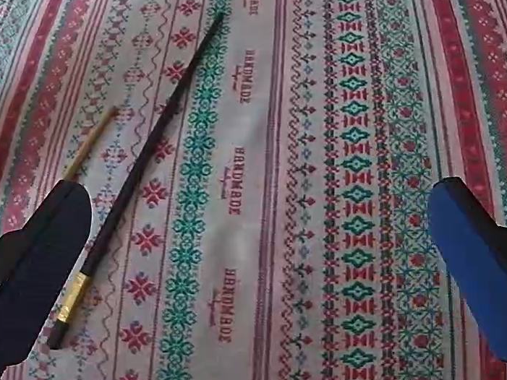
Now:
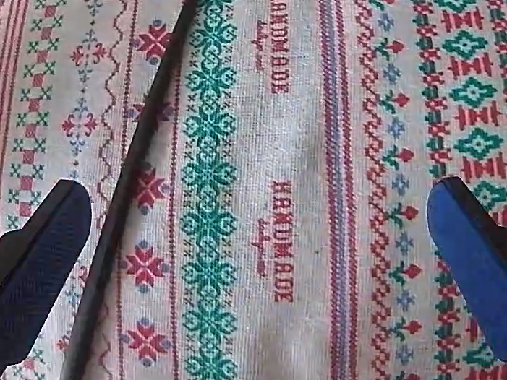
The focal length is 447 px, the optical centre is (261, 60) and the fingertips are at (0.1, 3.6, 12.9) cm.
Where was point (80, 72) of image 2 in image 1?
[127, 85]
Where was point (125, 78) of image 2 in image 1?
[155, 90]
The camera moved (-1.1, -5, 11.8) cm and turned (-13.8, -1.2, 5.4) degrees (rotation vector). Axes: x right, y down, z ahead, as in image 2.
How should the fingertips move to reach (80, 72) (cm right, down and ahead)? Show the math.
Match in image 1: (127, 85)
Lens distortion: noticeable, but triangulation still works here
Corrected for the turn = (127, 85) rotated by (13.8, 1.2, -5.4) degrees = (133, -11)
Parallax in y = -11 - 72 = -83 px
Pixels from centre = -11 - 60 = -71 px
Depth = (focal length * move down - pixels from centre * move ahead) / parallax = (447 * (-5) - (-71) * 11.8) / (-83) = (-2235 - (-837.8)) / (-83) = -1397.2 / (-83) = 16.8 cm
Right of the camera: about -7.3 cm
Down from the camera: about 0.5 cm
Offset = (right, down, depth) - fingertips = (-7.3, 0.5, 16.8) - (0.1, 3.6, 12.9) = (-7.4, -3.1, 3.9) cm
Would closing now pinch that exact spot? no
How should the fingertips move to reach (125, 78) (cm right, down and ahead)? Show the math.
Match in image 1: (155, 90)
Lens distortion: small
Corrected for the turn = (155, 90) rotated by (13.8, 1.2, -5.4) degrees = (162, -9)
Parallax in y = -9 - 78 = -87 px
Pixels from centre = -9 - 60 = -69 px
Depth = (focal length * move down - pixels from centre * move ahead) / parallax = (447 * (-5) - (-69) * 11.8) / (-87) = (-2235 - (-814.2)) / (-87) = -1420.8 / (-87) = 16.3 cm
Right of the camera: about -5.2 cm
Down from the camera: about 0.7 cm
Offset = (right, down, depth) - fingertips = (-5.2, 0.7, 16.3) - (0.1, 3.6, 12.9) = (-5.3, -2.9, 3.4) cm
Would closing now pinch that exact spot? no
